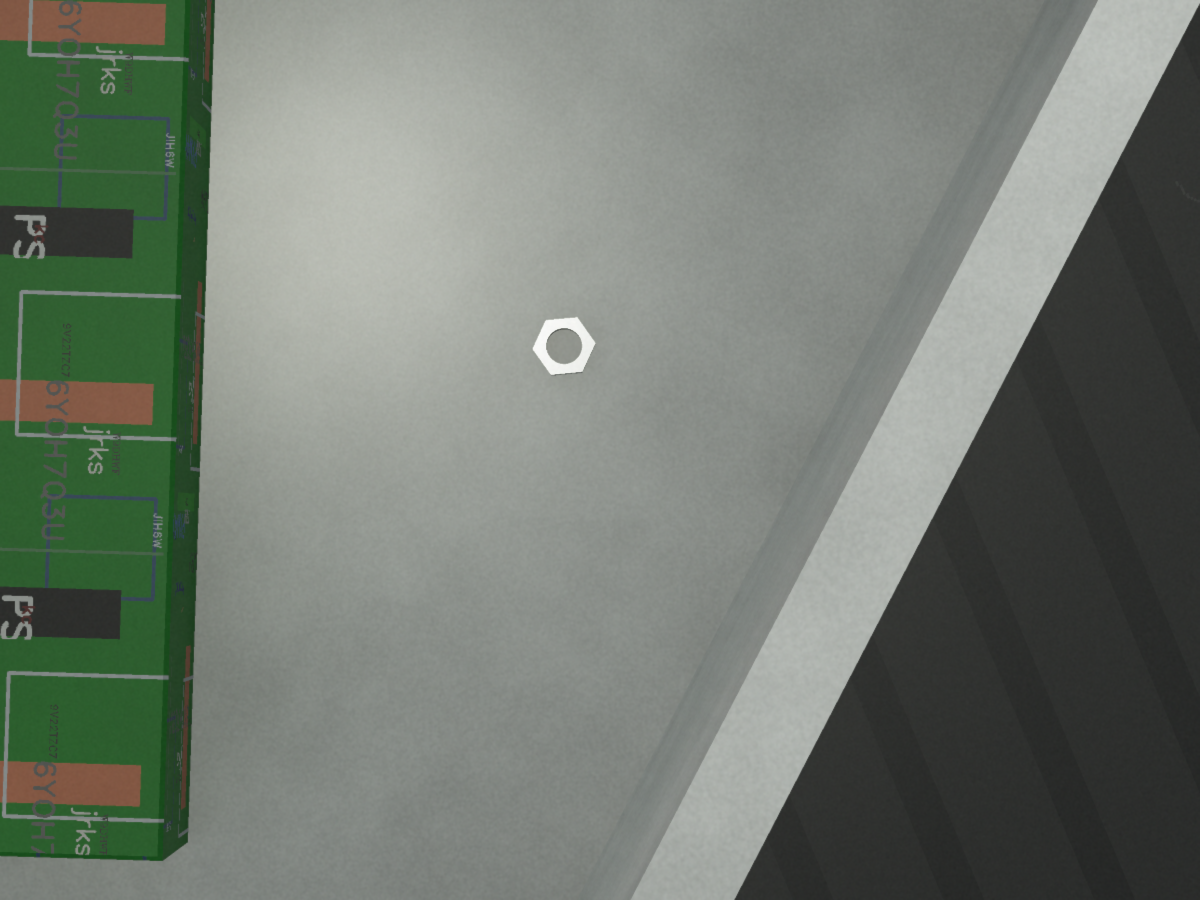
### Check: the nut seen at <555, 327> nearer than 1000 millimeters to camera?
Yes.

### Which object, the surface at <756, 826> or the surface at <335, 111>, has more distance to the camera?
The surface at <335, 111>.

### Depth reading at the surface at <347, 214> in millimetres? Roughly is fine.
~675 millimeters.

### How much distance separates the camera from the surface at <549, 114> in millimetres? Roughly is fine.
~675 millimeters.

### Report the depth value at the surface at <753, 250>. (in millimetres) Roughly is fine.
~674 millimeters.

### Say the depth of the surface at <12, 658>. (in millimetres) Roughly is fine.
~633 millimeters.

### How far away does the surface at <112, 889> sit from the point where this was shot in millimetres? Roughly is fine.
~672 millimeters.

